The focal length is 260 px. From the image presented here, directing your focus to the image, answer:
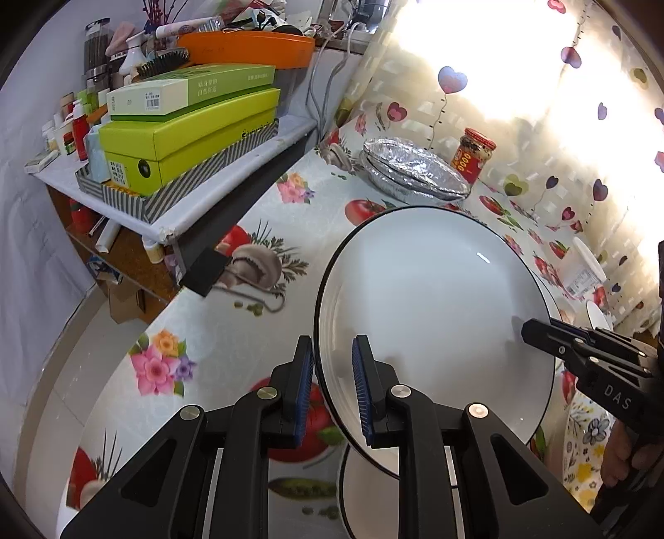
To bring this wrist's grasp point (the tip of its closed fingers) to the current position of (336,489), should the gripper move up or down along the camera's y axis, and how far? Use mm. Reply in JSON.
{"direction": "down", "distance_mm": 111}

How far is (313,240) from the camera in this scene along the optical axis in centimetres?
27.0

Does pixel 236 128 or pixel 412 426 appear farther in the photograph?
pixel 236 128

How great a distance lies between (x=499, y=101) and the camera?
35.7 centimetres

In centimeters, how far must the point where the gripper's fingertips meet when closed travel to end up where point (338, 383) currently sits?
2.4

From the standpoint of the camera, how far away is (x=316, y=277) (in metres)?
0.240

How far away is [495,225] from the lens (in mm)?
409

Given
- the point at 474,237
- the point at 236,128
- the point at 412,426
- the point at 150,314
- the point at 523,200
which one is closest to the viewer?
the point at 412,426

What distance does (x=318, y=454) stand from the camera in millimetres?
147

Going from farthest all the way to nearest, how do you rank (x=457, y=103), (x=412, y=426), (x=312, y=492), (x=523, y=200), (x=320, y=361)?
(x=523, y=200)
(x=457, y=103)
(x=312, y=492)
(x=320, y=361)
(x=412, y=426)

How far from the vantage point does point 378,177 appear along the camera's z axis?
13.30 inches

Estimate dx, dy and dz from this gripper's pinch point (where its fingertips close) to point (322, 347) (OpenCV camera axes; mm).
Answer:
(-3, -5, -22)

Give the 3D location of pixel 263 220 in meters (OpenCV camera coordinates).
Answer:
(-0.074, -0.064, 0.271)

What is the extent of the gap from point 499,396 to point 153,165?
0.383 m

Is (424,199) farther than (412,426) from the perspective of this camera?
Yes

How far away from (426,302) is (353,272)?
0.056m

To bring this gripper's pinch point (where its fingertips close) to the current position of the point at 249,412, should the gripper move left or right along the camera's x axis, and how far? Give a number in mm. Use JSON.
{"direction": "left", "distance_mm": 24}

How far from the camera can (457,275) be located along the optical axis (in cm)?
17.0

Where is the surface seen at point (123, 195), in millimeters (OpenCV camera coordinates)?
(-240, -97, 212)

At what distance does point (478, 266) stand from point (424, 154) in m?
0.337

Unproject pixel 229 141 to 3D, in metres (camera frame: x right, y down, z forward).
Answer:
(-0.147, -0.199, 0.312)

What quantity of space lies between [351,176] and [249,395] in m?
0.364

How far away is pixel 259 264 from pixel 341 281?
0.404ft

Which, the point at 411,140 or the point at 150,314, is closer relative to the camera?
the point at 411,140

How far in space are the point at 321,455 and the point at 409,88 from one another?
63.0cm

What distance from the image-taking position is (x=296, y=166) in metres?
0.321

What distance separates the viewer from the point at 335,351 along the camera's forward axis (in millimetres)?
118
